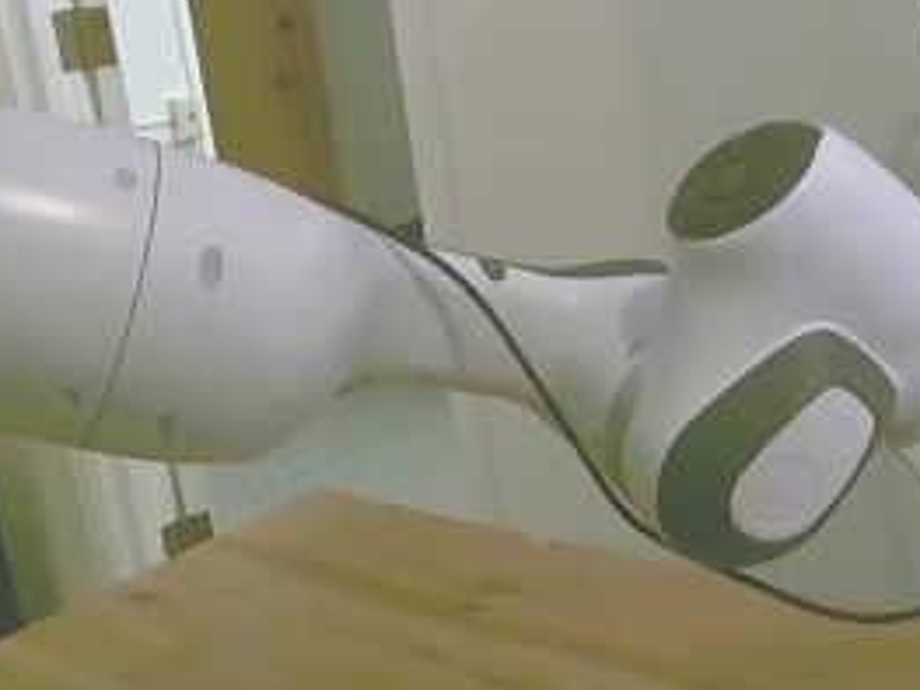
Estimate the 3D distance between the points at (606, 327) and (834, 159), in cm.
13.3
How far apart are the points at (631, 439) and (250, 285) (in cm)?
19.0
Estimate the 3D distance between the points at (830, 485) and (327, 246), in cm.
22.2
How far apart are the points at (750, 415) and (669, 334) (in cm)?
4.9
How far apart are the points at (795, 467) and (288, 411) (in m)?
0.200
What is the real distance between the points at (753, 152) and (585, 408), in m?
0.133
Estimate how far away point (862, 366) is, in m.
0.533
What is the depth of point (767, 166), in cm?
53.0
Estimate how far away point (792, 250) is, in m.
0.524
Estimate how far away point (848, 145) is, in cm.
54.1
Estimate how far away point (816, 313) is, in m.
0.534
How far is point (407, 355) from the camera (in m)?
0.583
